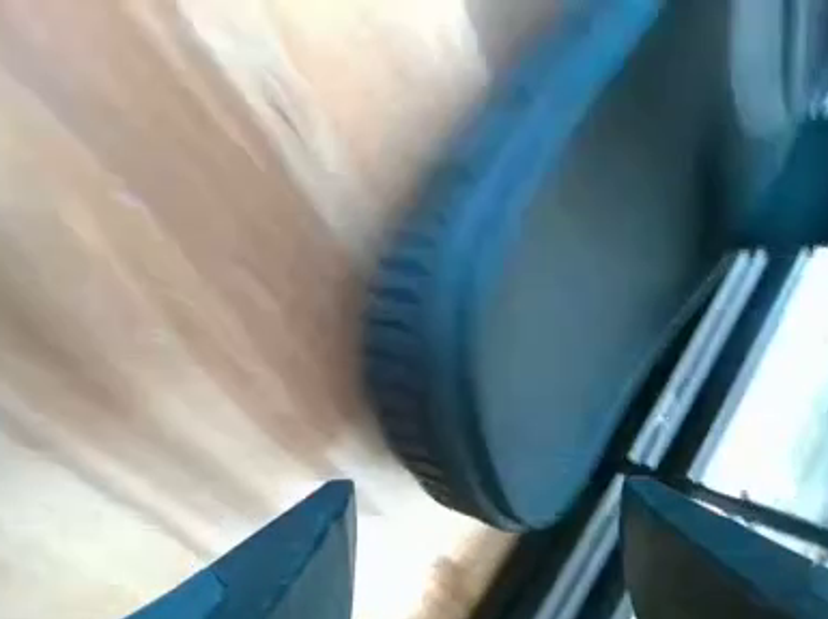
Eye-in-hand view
Is the black slide located at (525,301) leftward or rightward of the gripper? Use a full sentence. The side of the gripper that the black slide located at (525,301) is on is the right.
What forward distance along the gripper's axis separates the fingertips from the black slide located at (525,301)? Use a full sentence. Along the gripper's pointing direction, the black slide located at (525,301) lies ahead of the fingertips by 2.5 inches.
Which way, up or down in the wrist camera picture, should the jaws move so they point straight at the black slide located at (525,301)? Use a full sentence. From the wrist cam's viewpoint, getting the tool on the black slide located at (525,301) means going up.
